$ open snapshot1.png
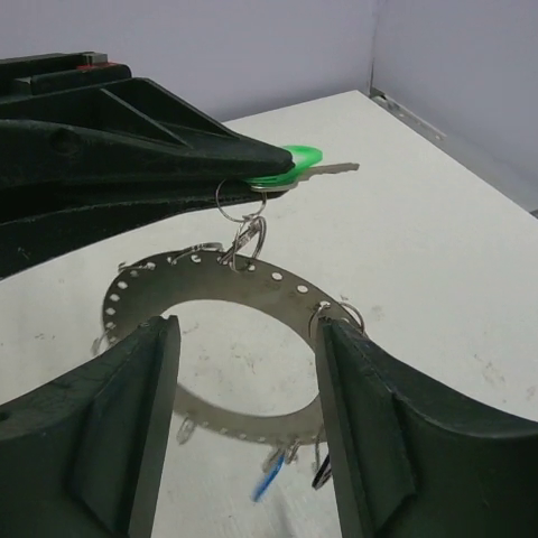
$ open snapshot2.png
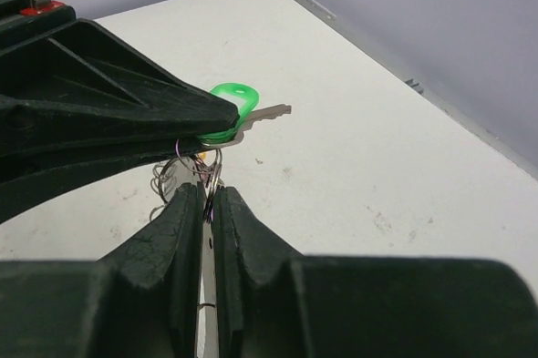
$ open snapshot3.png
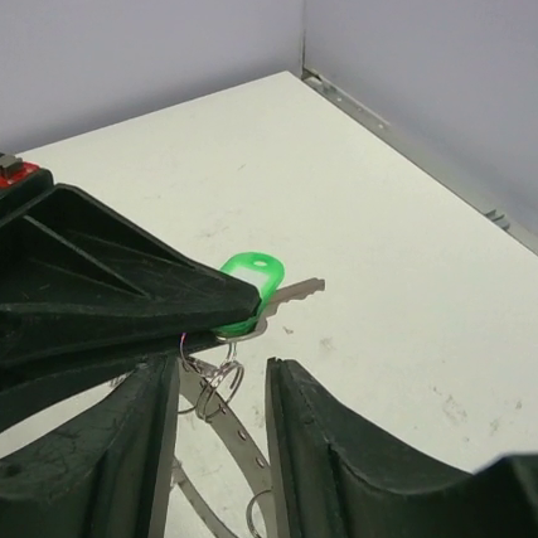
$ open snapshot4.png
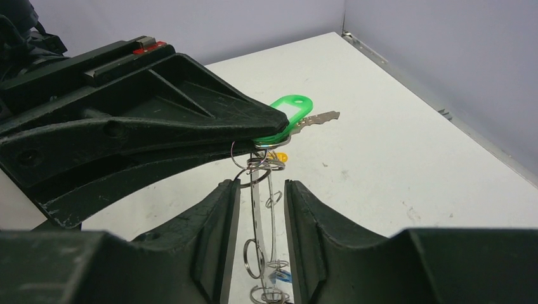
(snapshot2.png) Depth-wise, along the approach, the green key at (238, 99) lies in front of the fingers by 4.6 centimetres.
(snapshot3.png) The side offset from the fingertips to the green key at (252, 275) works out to 1.1 centimetres right.
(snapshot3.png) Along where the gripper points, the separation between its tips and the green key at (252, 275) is 5.0 centimetres.
